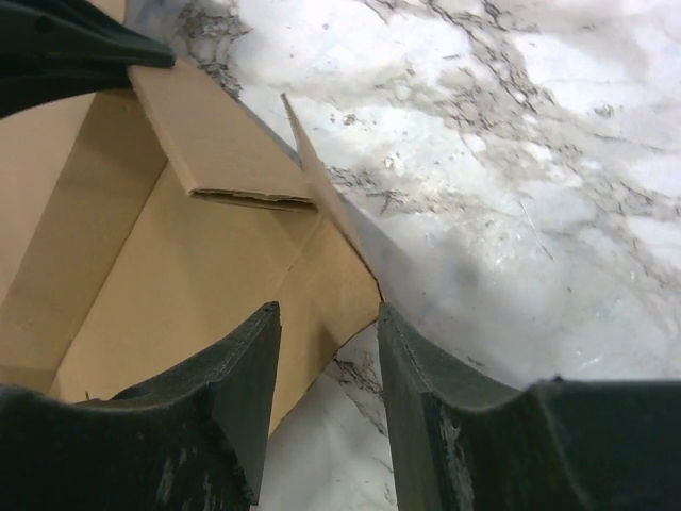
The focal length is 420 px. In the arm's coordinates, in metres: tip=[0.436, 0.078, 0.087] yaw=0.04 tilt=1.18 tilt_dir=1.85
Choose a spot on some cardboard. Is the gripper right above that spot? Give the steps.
Cardboard: at (138, 270)
Spot straight below the gripper: (369, 320)
Error right in the picture ~ -0.222 m
Error up in the picture ~ 0.056 m
Picture right, in the arm's axes = (cos(yaw), sin(yaw)) = (cos(0.04), sin(0.04)) = (0.999, 0.040)
Picture up, in the arm's axes = (-sin(yaw), cos(yaw)) = (-0.040, 0.999)
Move = error right * picture right + error up * picture up = -0.222 * (0.999, 0.040) + 0.056 * (-0.040, 0.999) = (-0.224, 0.047) m
Target = tip + move = (0.436, 0.078) + (-0.224, 0.047) = (0.212, 0.125) m
Distance to move = sqrt((-0.224)**2 + 0.047**2) = 0.229 m
Lined up (within 0.02 m)? 0.229 >= 0.02, so no
